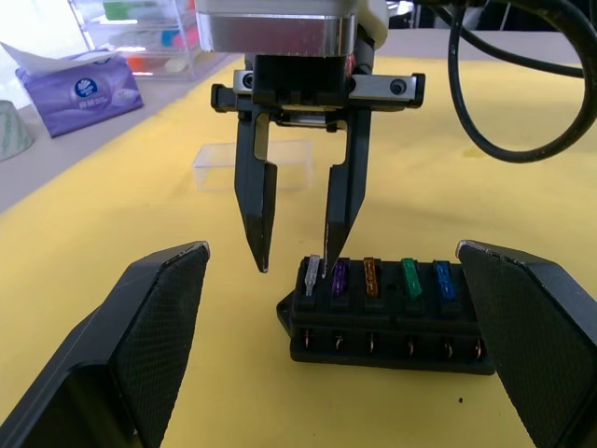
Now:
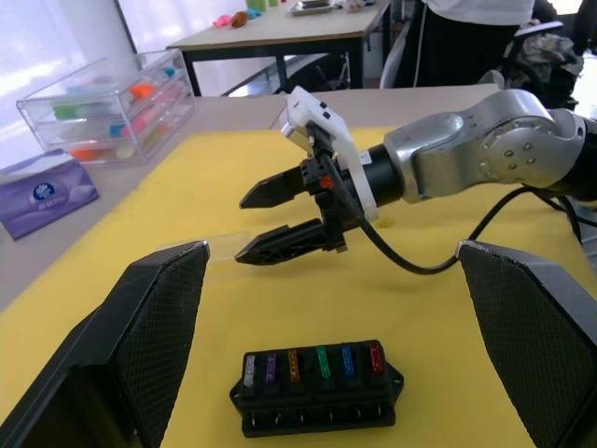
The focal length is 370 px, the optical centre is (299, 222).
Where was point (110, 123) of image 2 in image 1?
[163, 28]
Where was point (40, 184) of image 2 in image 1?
[83, 78]
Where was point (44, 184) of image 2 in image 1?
[87, 79]
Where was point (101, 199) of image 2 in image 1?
[145, 107]
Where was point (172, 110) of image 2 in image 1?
hidden
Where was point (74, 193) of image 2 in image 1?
[117, 96]
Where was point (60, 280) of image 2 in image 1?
[92, 174]
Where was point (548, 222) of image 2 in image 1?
out of view
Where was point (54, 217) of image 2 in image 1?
[95, 118]
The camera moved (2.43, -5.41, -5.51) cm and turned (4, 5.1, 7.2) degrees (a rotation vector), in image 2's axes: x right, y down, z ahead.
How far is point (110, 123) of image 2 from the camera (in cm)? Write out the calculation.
In image 1: (163, 28)
Lens distortion: small
With the camera's turn undone = (163, 28) rotated by (-4, -5.1, -7.2) degrees = (107, 73)
Parallax in y = 73 - 123 = -50 px
Pixels from centre = 73 - 222 = -149 px
Depth = (focal length × move down - pixels from centre × move ahead) / parallax = (370 × (-5.41) - (-149) × (-5.51)) / (-50) = (-2001.7 - 820.99) / (-50) = -2822.69 / (-50) = 56.5 cm
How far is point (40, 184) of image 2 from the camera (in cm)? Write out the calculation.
In image 1: (83, 78)
Lens distortion: small
With the camera's turn undone = (83, 78) rotated by (-4, -5.1, -7.2) degrees = (26, 130)
Parallax in y = 130 - 184 = -54 px
Pixels from centre = 130 - 222 = -92 px
Depth = (focal length × move down - pixels from centre × move ahead) / parallax = (370 × (-5.41) - (-92) × (-5.51)) / (-54) = (-2001.7 - 506.92) / (-54) = -2508.62 / (-54) = 46.5 cm
